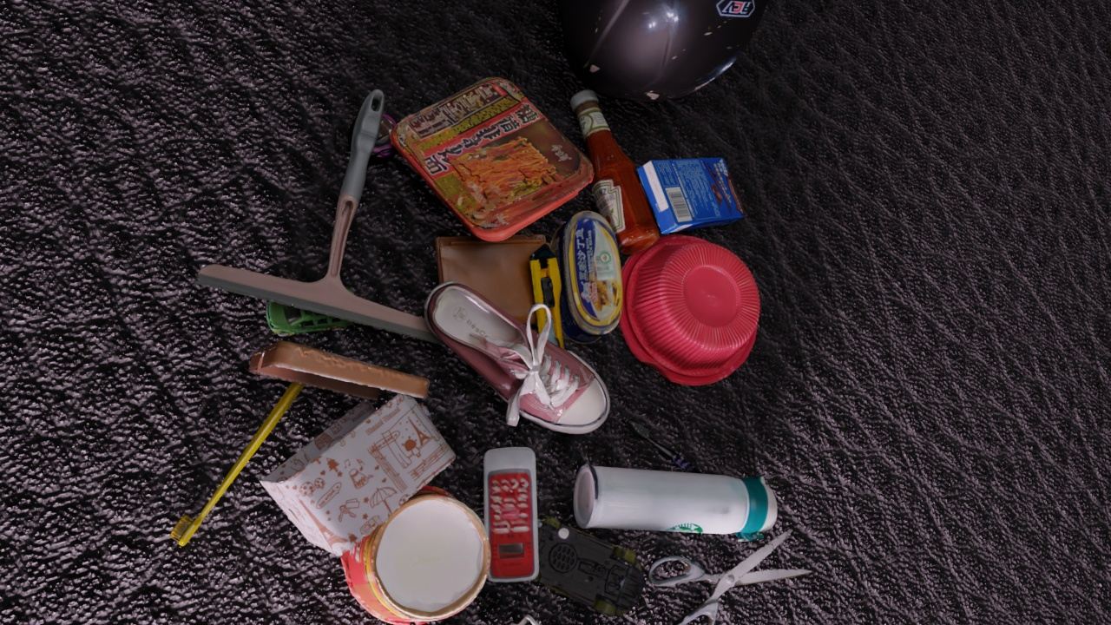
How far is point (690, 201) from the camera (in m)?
0.964
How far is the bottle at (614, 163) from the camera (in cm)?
95.9
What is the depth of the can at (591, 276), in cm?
91.7
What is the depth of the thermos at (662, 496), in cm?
87.4
